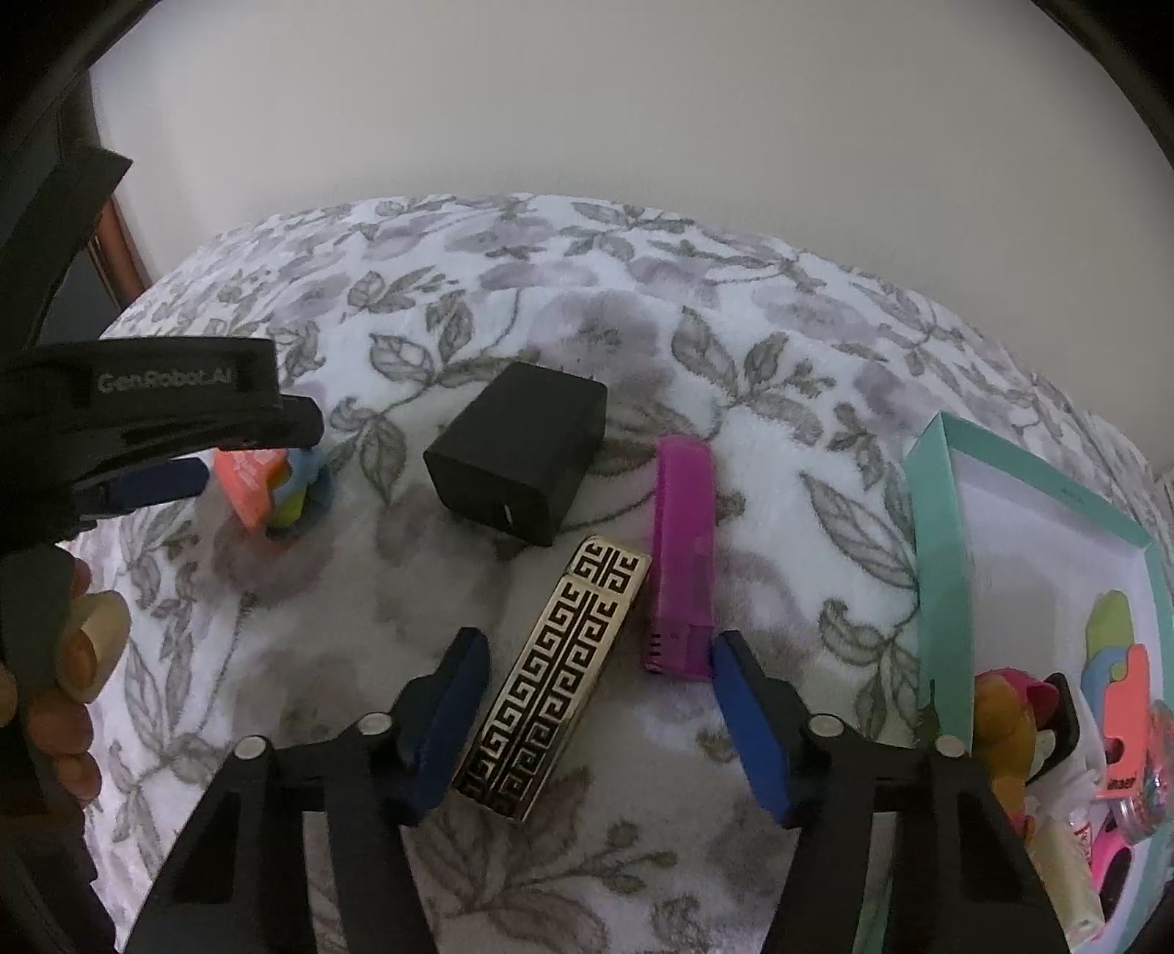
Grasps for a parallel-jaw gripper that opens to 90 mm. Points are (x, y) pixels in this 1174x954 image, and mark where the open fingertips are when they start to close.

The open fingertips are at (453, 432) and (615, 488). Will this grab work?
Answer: Yes

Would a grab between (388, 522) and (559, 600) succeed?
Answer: No

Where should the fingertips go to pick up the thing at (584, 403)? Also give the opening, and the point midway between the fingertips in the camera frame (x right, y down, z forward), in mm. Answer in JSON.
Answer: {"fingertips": [[411, 451], [650, 477]], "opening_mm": 83, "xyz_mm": [-24, -18, 147]}

